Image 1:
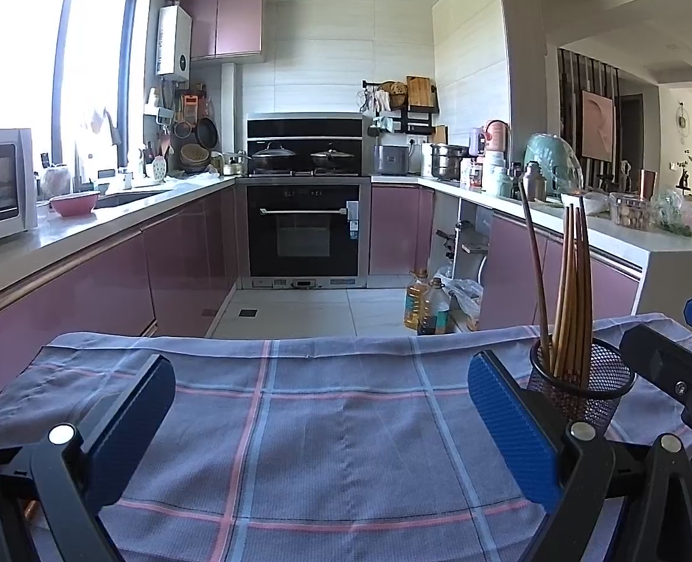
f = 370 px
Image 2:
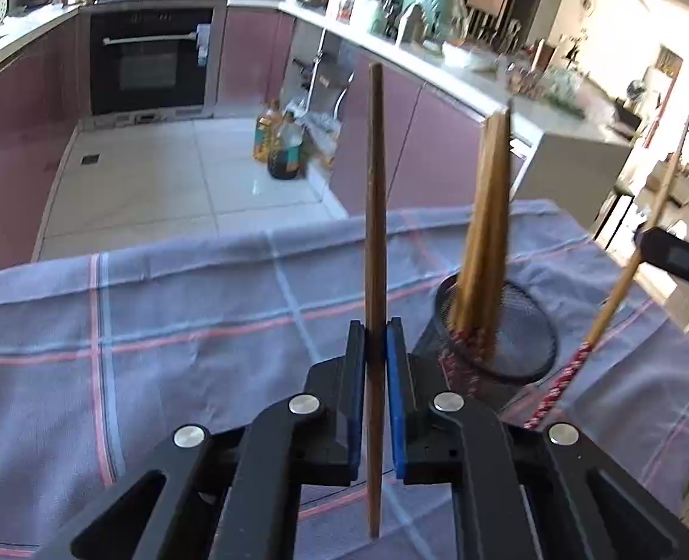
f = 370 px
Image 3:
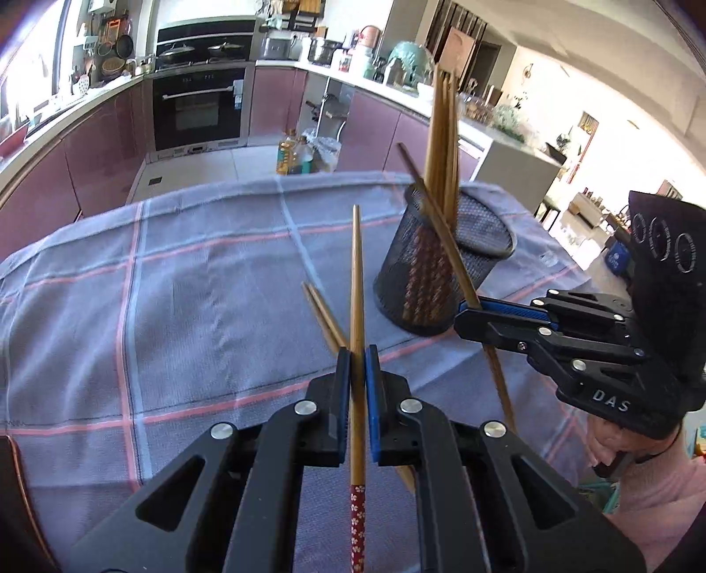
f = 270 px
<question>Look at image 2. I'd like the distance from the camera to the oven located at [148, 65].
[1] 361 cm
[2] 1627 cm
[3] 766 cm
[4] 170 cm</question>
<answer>4</answer>
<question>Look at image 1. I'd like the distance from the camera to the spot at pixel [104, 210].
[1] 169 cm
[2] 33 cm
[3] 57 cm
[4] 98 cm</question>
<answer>4</answer>
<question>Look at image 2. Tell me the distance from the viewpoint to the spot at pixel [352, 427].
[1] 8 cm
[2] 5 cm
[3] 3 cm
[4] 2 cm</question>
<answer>1</answer>
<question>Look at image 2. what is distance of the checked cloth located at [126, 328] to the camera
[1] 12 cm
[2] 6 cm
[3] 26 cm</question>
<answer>3</answer>
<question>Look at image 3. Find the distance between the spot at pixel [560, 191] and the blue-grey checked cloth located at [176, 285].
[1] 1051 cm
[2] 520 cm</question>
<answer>2</answer>
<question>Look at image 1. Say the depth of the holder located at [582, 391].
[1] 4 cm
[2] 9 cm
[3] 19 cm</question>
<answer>3</answer>
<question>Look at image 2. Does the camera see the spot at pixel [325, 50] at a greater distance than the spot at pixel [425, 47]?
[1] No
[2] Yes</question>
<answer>2</answer>
